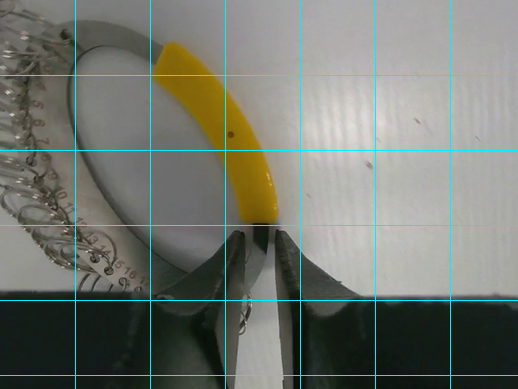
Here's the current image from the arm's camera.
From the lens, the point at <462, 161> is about 143 millimetres away.
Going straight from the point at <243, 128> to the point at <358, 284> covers 94 millimetres.
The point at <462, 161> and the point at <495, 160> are 15 millimetres apart.
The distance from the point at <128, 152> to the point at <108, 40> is 44 millimetres.
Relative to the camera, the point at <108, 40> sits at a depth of 125 millimetres.
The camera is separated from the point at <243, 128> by 132 millimetres.
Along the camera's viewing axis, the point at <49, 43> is 125 millimetres out.
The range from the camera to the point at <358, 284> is 160 millimetres.
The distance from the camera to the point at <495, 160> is 144 millimetres.
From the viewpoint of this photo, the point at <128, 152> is 138 millimetres away.
